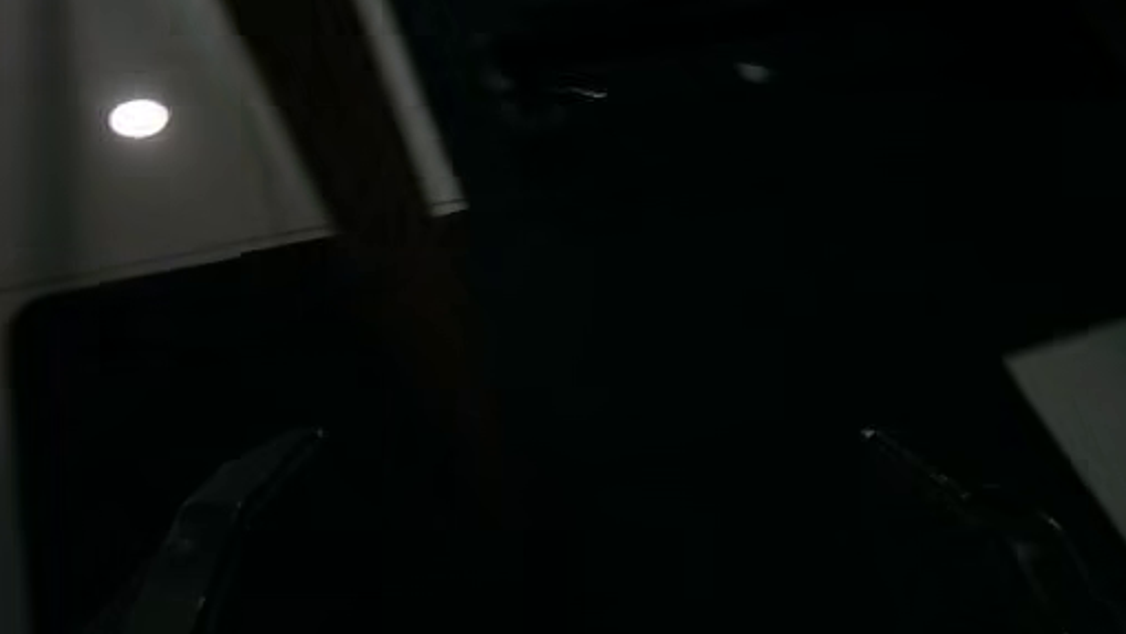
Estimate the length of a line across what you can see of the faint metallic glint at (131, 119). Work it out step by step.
True size ~ 6.5 cm
Opposite edges: (109, 119), (168, 119)
Size in the image = 168 - 109 = 59 px
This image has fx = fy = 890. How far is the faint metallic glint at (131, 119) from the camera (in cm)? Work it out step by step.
Distance = focal length * true size / size in the image = 890 * 6.5 / 59 = 98.1 cm
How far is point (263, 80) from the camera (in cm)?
32.6
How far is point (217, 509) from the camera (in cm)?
8.8
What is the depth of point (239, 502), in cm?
9.0
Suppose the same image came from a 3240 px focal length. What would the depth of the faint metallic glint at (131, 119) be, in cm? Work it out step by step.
Distance = focal length * true size / size in the image = 3240 * 6.5 / 59 = 356.9 cm
